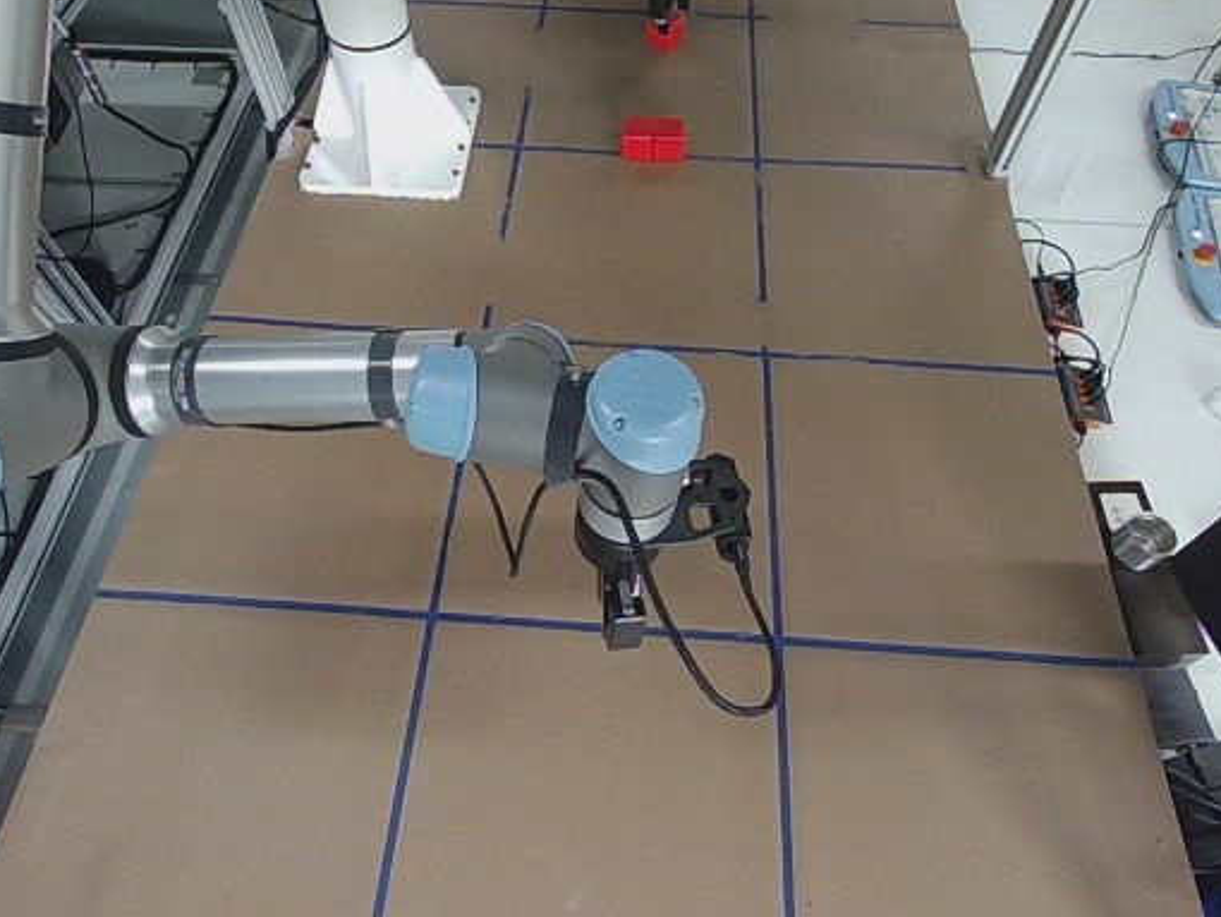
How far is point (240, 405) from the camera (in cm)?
72.0
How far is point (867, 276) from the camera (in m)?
1.32
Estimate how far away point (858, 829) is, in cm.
89.7
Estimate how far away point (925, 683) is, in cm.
98.0
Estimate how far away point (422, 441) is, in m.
0.59
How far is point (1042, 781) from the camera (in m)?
0.92
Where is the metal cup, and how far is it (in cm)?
(1140, 544), 108.5 cm
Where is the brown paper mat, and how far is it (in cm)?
(396, 709), 96.5 cm
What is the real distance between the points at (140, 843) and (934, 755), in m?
0.82
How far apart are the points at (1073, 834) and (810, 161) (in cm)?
100.2
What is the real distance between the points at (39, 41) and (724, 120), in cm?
112.9
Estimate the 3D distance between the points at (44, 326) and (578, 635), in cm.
62.8
